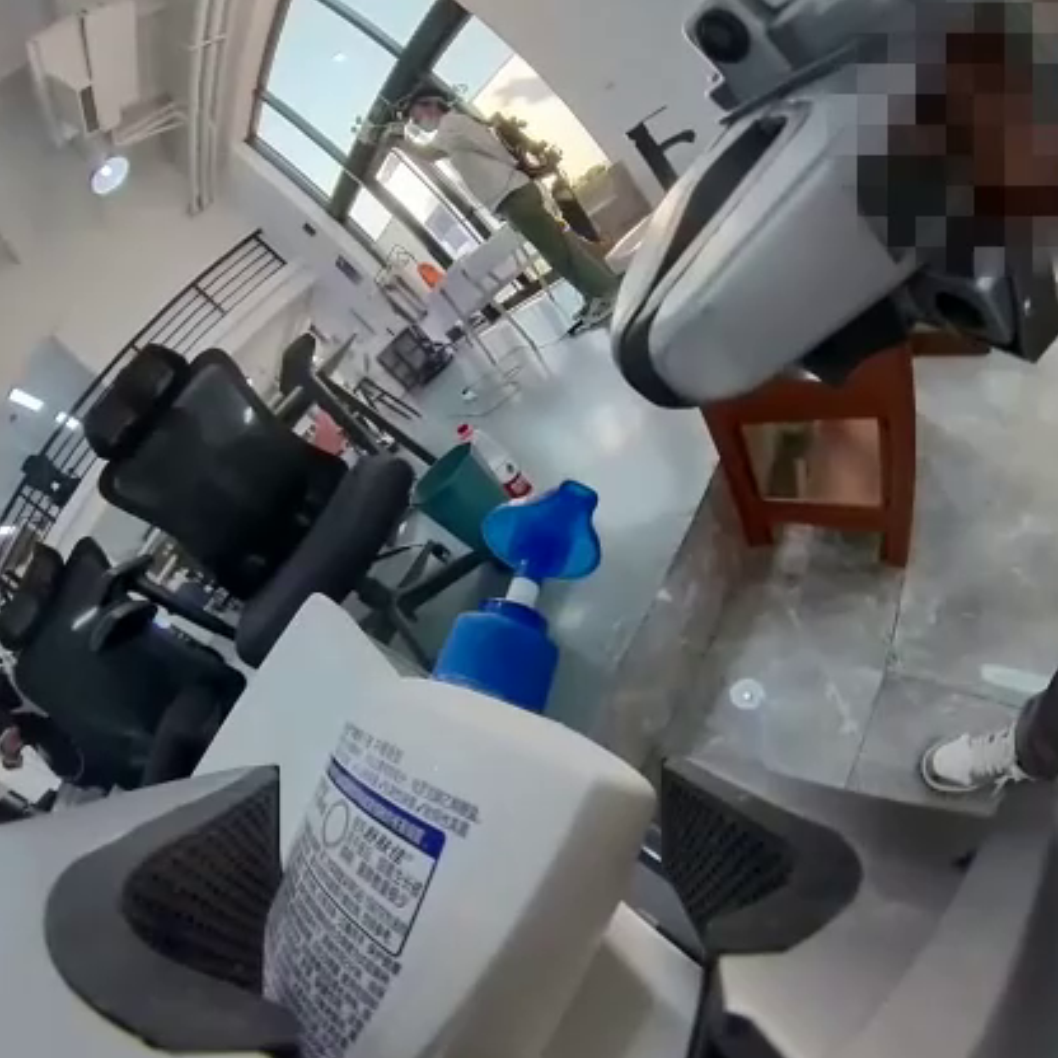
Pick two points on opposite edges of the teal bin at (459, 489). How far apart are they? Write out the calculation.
True span ~ 19.9 cm
Edge pixels: (439, 523), (493, 476)
Apparent span = sqrt((493 - 439)**2 + (523 - 476)**2) = 72 px
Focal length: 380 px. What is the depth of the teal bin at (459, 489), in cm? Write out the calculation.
Depth = focal length * true span / apparent span = 380 * 19.9 / 72 = 105.0 cm
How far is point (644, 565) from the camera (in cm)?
82.5
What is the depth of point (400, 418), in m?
4.03
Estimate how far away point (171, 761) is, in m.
0.49
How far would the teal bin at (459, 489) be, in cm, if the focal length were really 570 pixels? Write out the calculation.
Depth = focal length * true span / apparent span = 570 * 19.9 / 72 = 157.5 cm
